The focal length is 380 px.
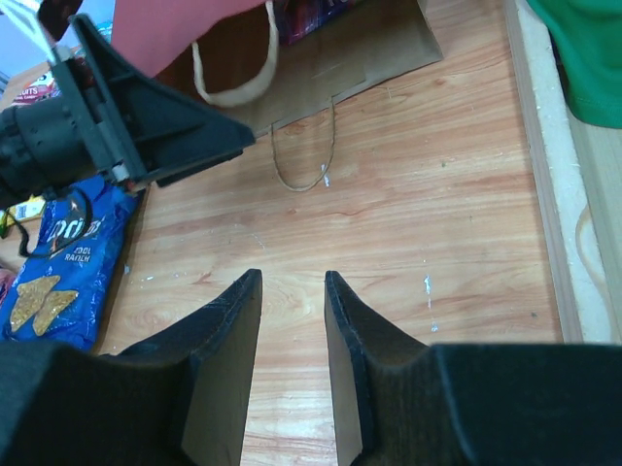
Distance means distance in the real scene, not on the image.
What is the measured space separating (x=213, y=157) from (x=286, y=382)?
18.4cm

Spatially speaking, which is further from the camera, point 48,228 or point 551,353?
point 48,228

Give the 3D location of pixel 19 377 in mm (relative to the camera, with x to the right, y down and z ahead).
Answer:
(-24, 12, 31)

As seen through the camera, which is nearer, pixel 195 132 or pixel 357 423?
pixel 357 423

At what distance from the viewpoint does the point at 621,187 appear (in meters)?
0.249

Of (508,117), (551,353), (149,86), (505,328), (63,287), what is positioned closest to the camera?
(551,353)

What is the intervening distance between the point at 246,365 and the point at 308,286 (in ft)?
0.697

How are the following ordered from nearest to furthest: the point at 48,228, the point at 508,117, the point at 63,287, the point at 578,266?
the point at 578,266 < the point at 508,117 < the point at 63,287 < the point at 48,228

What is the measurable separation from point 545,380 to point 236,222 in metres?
0.369

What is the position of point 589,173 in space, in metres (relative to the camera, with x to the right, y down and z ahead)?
(0.194, -0.040, 0.258)

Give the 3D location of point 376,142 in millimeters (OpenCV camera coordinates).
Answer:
(64, -83, 354)

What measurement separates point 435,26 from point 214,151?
274 mm

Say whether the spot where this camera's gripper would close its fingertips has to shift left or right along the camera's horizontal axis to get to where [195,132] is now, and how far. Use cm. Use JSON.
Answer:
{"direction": "left", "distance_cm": 6.7}

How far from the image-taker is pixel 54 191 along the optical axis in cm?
25.3

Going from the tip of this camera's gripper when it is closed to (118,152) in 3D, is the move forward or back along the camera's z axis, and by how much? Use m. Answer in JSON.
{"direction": "forward", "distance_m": 0.079}

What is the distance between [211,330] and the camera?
0.086m

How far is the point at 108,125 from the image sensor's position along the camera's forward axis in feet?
0.711

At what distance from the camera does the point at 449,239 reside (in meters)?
0.292

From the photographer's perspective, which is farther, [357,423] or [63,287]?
[63,287]

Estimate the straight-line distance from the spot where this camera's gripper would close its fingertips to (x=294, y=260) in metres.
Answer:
0.193

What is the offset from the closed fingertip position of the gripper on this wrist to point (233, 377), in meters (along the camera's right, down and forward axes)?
(-0.012, 0.018, -0.054)

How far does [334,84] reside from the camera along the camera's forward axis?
401mm

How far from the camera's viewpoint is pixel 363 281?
30.8cm

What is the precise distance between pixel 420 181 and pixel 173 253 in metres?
0.265

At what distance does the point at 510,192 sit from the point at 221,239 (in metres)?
0.267

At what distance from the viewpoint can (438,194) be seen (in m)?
0.309

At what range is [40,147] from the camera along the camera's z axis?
232 millimetres
